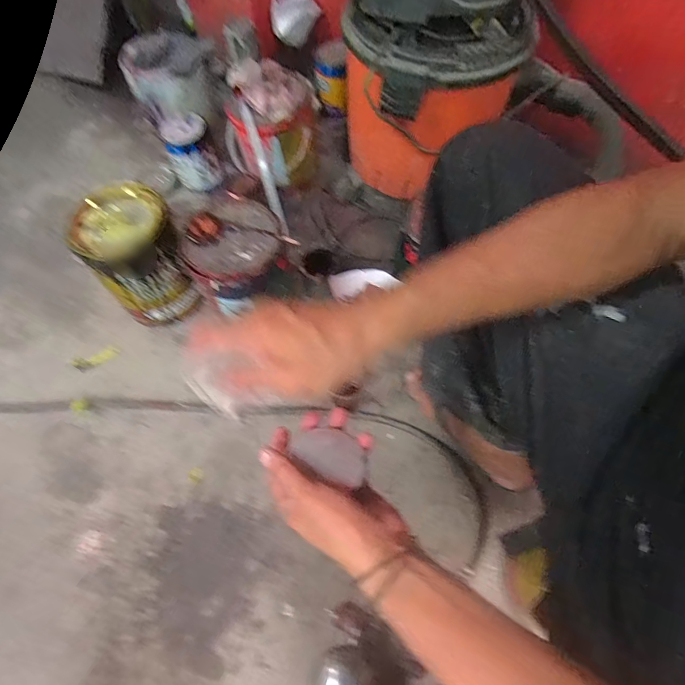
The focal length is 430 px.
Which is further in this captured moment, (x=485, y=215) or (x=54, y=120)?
(x=54, y=120)

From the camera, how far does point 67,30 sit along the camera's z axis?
3.780 ft

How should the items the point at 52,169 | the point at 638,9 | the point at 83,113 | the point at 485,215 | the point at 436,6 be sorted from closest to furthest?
1. the point at 485,215
2. the point at 436,6
3. the point at 638,9
4. the point at 52,169
5. the point at 83,113

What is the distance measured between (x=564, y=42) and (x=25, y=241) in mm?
1121

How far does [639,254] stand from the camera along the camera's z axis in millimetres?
301

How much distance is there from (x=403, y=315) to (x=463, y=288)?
50 millimetres

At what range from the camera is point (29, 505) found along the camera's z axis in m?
0.699

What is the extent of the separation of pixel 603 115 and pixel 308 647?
972 mm

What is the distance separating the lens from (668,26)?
2.475 ft

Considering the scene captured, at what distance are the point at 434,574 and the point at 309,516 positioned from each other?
106 millimetres

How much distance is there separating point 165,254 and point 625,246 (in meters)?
0.658

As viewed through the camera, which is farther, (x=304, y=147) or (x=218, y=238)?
(x=304, y=147)

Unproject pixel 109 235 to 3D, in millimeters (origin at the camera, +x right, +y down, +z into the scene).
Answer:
(-372, -171, 685)

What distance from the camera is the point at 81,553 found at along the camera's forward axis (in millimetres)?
660

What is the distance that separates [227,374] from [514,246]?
0.239 m

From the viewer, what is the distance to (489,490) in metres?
0.693

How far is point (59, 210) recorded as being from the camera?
102.4 centimetres

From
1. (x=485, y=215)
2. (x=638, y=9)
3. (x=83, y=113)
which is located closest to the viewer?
(x=485, y=215)

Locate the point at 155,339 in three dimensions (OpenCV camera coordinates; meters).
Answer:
(-0.364, -0.006, 0.838)

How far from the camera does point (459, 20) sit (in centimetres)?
63.2

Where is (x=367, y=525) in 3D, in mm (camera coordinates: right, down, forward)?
(20, 147, 346)

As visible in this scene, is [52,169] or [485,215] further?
[52,169]

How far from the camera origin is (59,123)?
3.848ft
